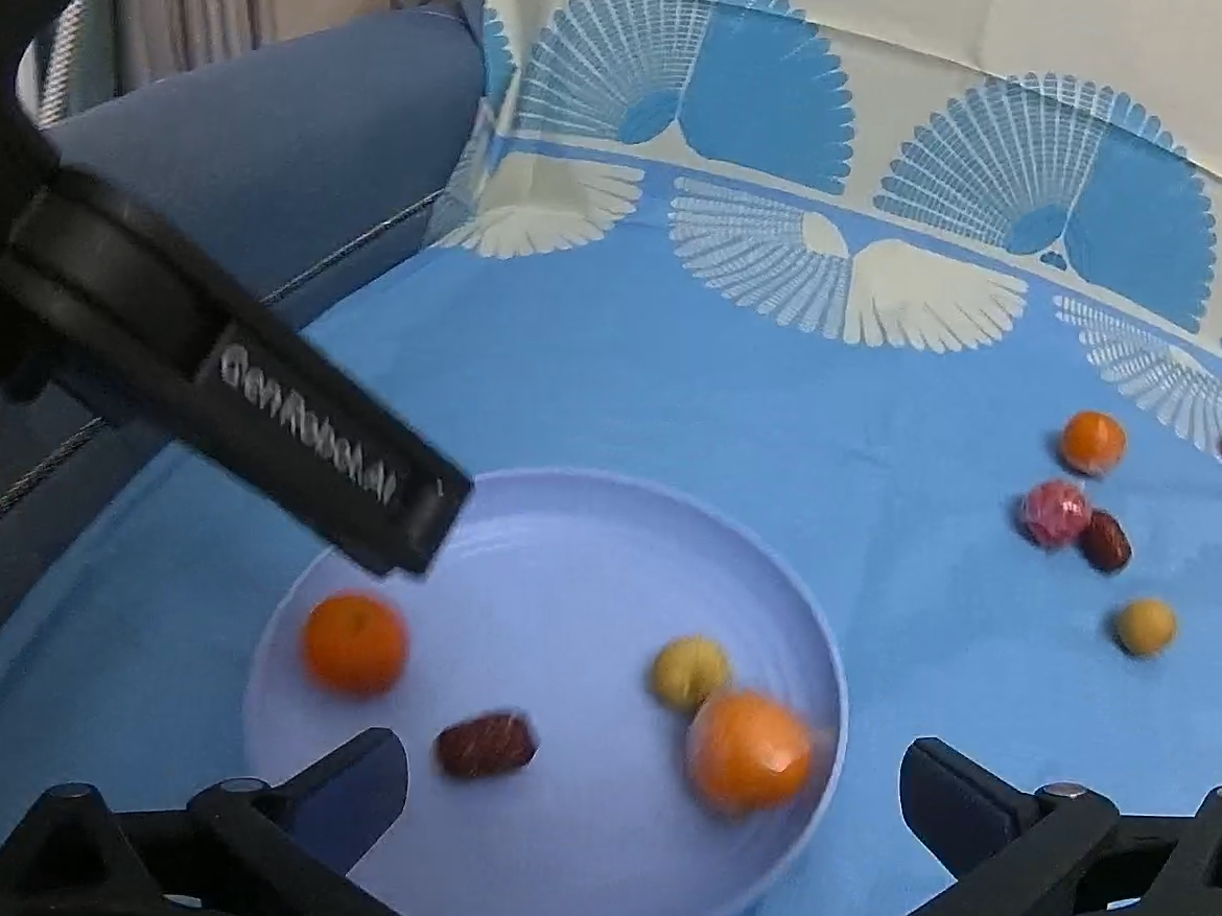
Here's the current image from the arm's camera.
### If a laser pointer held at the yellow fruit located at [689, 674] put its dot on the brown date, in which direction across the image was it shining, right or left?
left

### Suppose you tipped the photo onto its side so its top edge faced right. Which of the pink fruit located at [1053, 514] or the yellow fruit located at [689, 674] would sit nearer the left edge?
the yellow fruit

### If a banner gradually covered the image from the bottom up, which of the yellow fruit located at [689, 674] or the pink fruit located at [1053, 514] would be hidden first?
the yellow fruit

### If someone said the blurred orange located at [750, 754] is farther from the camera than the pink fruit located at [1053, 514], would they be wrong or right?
wrong

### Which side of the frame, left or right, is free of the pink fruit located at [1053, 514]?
left

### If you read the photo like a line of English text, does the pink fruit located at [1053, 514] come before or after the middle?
after

